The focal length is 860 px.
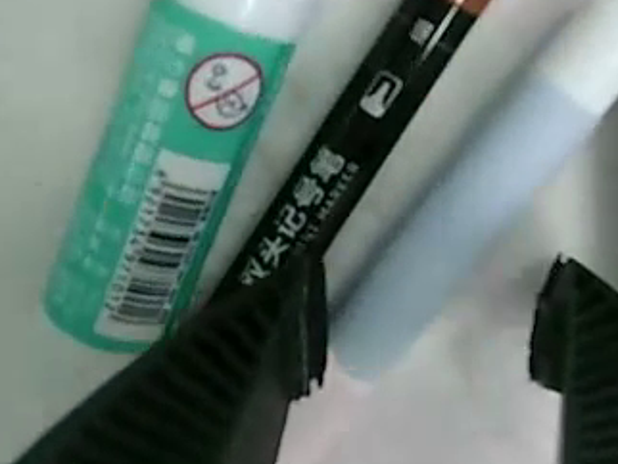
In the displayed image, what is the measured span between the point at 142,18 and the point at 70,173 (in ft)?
0.089

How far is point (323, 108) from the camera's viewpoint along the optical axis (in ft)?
0.416

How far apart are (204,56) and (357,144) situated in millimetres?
25

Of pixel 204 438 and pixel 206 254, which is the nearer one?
pixel 204 438

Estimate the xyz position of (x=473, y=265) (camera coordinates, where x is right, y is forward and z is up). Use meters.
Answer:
(0.024, 0.125, -0.005)

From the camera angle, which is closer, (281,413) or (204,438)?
(204,438)

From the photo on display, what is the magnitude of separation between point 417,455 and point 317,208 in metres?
0.044

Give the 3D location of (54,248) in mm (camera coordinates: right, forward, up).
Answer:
(-40, 140, -2)

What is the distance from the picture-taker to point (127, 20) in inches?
4.95

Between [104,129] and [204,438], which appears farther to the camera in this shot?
[104,129]

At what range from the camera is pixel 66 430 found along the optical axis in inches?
3.97

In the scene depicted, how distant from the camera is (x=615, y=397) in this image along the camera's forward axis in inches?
3.90

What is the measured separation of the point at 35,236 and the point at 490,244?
71 millimetres

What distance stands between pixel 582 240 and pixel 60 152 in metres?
0.079

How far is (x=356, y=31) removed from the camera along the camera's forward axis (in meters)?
0.120

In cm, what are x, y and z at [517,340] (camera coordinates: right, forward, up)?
(3.2, 13.2, -1.7)

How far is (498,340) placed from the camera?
0.132 metres

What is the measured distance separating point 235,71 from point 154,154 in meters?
0.016

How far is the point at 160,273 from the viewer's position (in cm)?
12.5

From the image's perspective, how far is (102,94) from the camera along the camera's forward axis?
0.130m

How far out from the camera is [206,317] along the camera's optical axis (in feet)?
0.378
